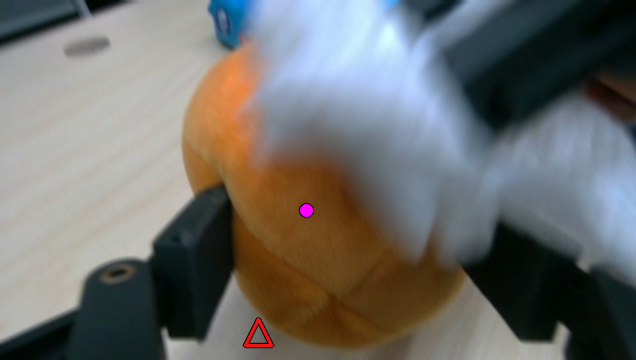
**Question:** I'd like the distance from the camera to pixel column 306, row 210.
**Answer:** about 9.0 cm

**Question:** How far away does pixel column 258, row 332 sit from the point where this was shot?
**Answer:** about 15.8 cm

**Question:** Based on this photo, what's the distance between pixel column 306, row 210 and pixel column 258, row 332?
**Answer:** about 9.8 cm

